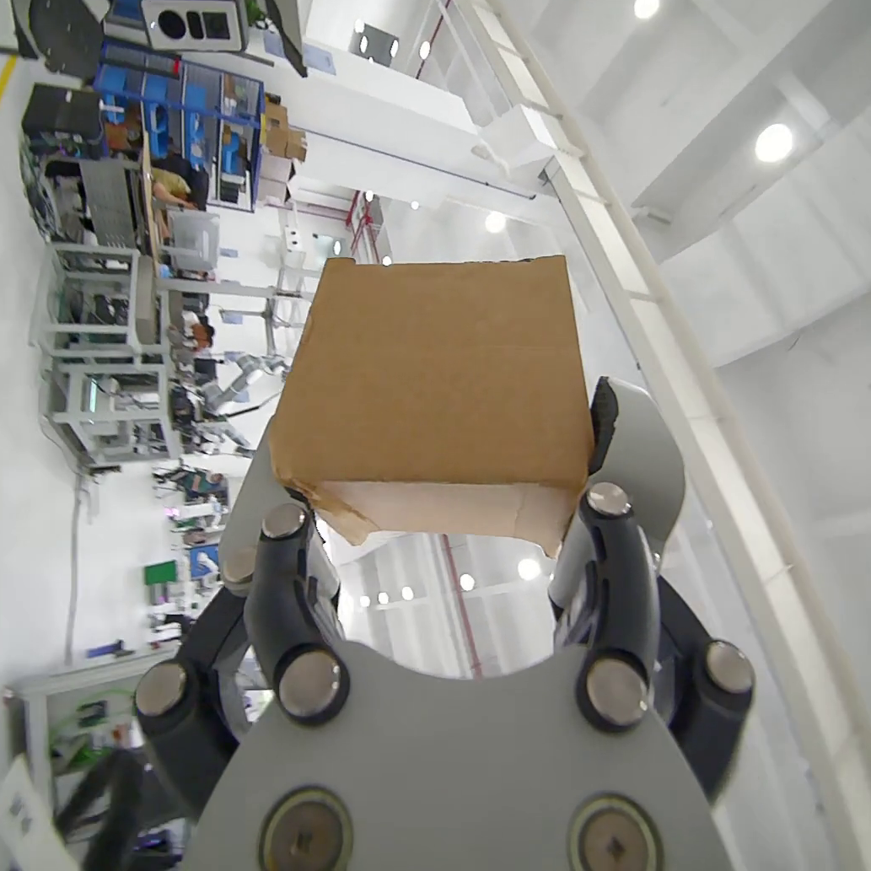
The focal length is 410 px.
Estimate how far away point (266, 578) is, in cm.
7.9
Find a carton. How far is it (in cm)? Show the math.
Position in the image: (433, 402)
Opposite edges: (279, 405), (587, 405)
Size in pixels = 587 - 279 = 308 px
Actual size ≈ 8.1 cm
Distance from the camera = focal length × actual size / size in pixels = 410 × 8.1 / 308 = 10.8 cm
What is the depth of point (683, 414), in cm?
324.4
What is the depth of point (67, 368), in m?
3.003
